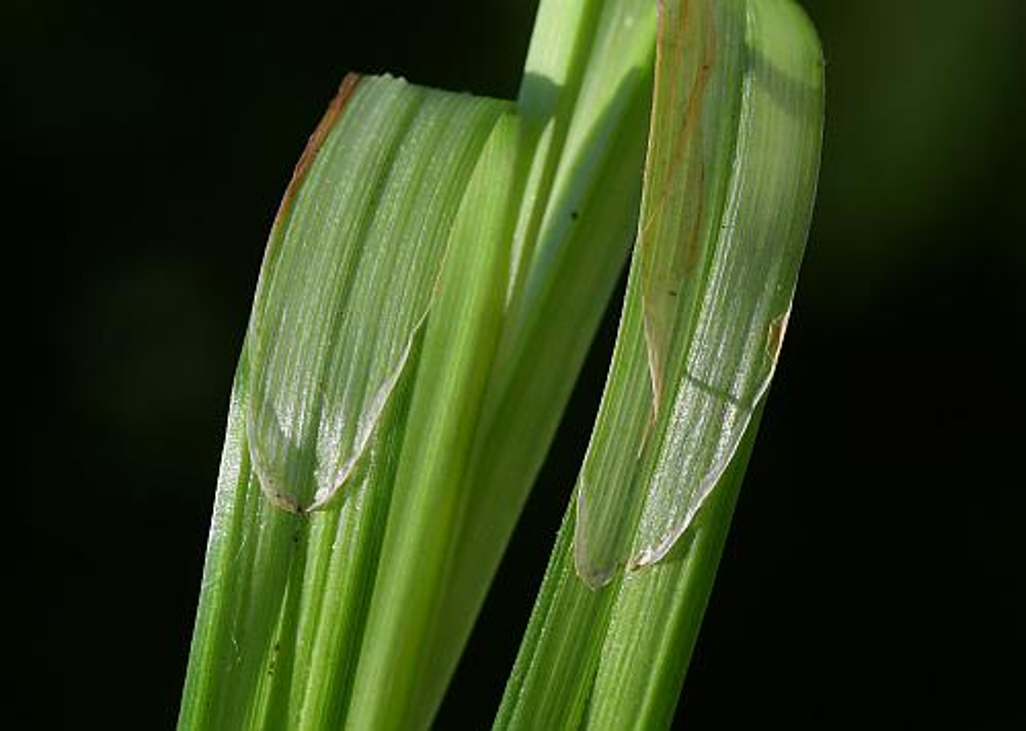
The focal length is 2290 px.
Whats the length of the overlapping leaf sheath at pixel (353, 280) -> 0.6 inches
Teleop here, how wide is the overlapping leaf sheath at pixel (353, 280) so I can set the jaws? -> 0.2 inches
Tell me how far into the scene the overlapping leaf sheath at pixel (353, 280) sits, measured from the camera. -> 3.1 inches
